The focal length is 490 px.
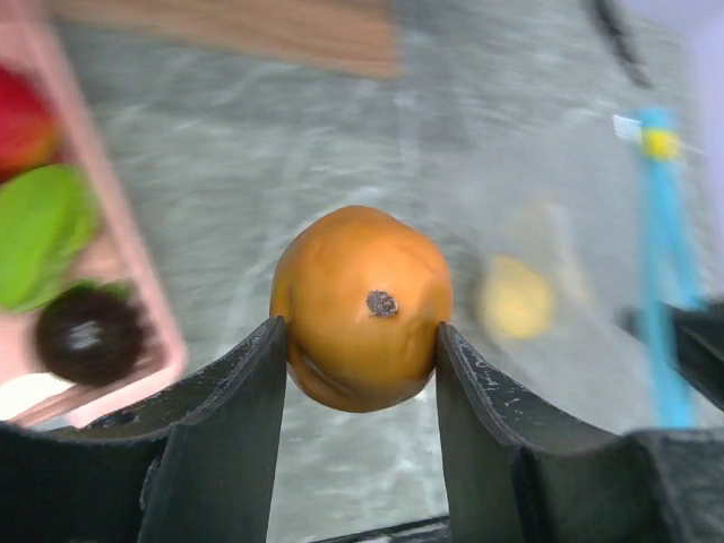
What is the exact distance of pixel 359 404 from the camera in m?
0.14

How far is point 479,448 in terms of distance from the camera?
0.08 metres

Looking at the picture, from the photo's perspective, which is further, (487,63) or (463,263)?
(487,63)

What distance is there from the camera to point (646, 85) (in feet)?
2.46

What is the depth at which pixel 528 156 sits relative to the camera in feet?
1.94

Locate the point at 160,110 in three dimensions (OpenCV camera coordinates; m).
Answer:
(-0.162, -0.130, 0.400)

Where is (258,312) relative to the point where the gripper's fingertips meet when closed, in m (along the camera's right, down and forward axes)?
(-0.086, 0.016, 0.257)

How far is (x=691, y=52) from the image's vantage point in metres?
0.83

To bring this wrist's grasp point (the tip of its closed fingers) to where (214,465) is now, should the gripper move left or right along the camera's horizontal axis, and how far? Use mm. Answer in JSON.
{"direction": "left", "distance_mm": 25}

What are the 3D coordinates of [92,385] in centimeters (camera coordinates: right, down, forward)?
(-16.5, 7.0, 30.4)

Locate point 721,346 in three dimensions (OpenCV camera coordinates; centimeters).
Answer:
(20.7, 4.3, 26.9)

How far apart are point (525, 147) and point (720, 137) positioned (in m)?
0.45

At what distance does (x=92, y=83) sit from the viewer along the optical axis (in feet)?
1.25

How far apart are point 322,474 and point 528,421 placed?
36.7cm

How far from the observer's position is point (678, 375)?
0.29 m

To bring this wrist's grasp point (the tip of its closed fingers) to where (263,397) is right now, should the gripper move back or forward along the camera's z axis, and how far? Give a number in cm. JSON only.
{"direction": "back", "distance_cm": 4.2}

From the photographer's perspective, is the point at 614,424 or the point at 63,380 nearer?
the point at 63,380

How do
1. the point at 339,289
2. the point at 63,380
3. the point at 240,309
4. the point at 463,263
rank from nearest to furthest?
the point at 339,289
the point at 63,380
the point at 240,309
the point at 463,263

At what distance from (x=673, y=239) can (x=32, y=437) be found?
285 mm

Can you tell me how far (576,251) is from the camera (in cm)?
60.2

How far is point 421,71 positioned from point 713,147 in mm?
590

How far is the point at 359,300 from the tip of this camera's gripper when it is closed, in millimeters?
20

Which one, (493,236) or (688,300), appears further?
(493,236)

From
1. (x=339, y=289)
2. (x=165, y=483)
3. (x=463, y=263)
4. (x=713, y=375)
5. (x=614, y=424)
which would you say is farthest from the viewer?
(x=614, y=424)

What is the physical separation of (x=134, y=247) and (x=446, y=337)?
235mm

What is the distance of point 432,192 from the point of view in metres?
0.51

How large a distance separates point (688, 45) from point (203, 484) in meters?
1.07
